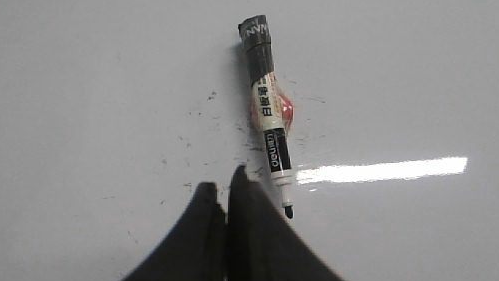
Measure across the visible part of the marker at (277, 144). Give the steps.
Real span: about 13.6 cm
Endpoints: (256, 16), (290, 217)
Apparent span = sqrt((290 - 256)^2 + (217 - 16)^2) = 204 px
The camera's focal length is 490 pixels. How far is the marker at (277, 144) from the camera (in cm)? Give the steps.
Distance = focal length * real span / apparent span = 490 * 13.6 / 204 = 32.7 cm
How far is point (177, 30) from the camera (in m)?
0.369
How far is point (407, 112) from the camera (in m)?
0.346
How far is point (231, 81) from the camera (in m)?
0.358
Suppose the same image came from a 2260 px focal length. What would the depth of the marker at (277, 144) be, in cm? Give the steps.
Distance = focal length * real span / apparent span = 2260 * 13.6 / 204 = 150.7 cm
